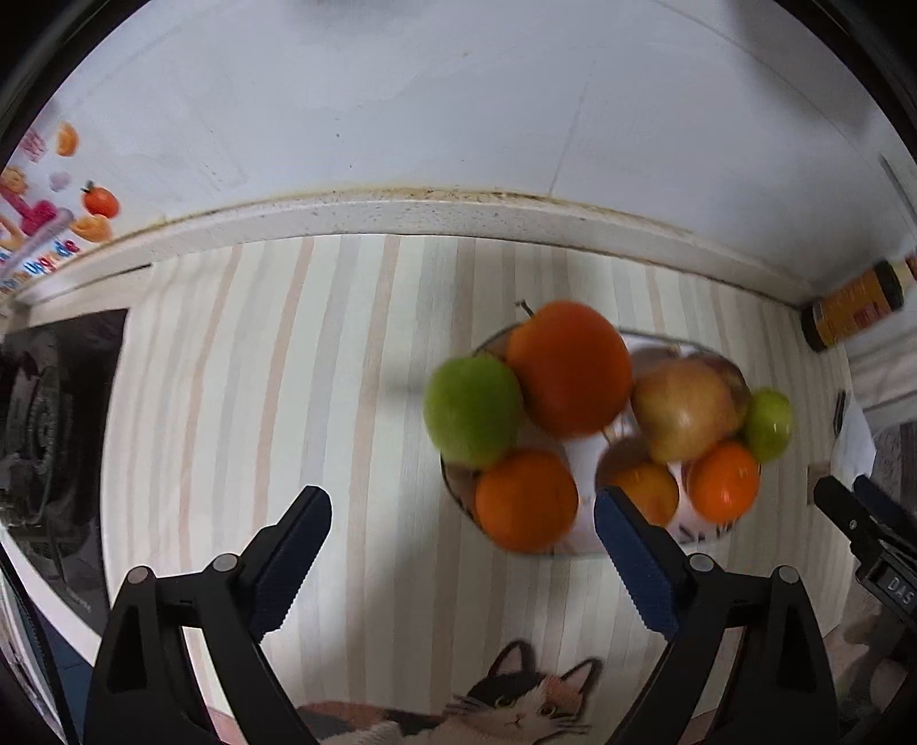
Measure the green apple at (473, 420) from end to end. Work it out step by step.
Physical size: about 5.8 cm
Endpoints: (473, 356), (473, 467)
Size in the image = 467 - 356 = 111 px
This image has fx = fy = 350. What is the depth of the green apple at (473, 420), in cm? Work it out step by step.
Distance from the camera = focal length * physical size / size in the image = 350 * 5.8 / 111 = 18.3 cm
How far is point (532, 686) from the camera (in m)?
0.199
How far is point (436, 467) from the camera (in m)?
0.240
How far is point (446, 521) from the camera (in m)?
0.231
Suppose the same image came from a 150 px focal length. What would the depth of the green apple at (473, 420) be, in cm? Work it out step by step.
Distance from the camera = focal length * physical size / size in the image = 150 * 5.8 / 111 = 7.8 cm
